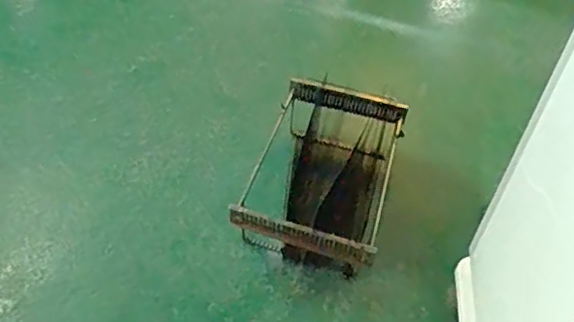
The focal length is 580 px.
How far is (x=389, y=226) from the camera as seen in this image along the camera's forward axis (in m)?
1.950

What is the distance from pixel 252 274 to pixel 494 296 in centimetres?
70.1

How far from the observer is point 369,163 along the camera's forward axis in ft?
6.753

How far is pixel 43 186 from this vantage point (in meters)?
2.025

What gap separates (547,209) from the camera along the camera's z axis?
4.545 feet

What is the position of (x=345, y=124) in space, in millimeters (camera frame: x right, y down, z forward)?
(208, -131, 2086)

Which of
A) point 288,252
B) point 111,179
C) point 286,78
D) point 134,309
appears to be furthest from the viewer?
point 286,78

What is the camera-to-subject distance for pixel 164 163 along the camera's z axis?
7.000 feet

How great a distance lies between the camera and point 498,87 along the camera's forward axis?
102.71 inches

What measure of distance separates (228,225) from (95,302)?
47.5 centimetres

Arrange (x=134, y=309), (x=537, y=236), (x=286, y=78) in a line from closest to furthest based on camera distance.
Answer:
(x=537, y=236)
(x=134, y=309)
(x=286, y=78)

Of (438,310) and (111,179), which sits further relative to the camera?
(111,179)

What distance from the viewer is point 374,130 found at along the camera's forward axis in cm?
208.9

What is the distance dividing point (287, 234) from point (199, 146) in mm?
661

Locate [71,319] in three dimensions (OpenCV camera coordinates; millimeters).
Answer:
(-625, 460, 1675)

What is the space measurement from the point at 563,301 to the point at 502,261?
7.69 inches

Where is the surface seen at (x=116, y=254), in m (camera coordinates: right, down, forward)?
(-0.549, 0.300, 1.851)

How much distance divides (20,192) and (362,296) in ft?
3.991

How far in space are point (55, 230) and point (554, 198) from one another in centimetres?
148.7

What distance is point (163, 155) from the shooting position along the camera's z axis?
7.048 feet

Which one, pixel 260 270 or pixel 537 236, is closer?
pixel 537 236

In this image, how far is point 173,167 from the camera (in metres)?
2.121

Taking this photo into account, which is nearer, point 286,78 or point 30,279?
point 30,279
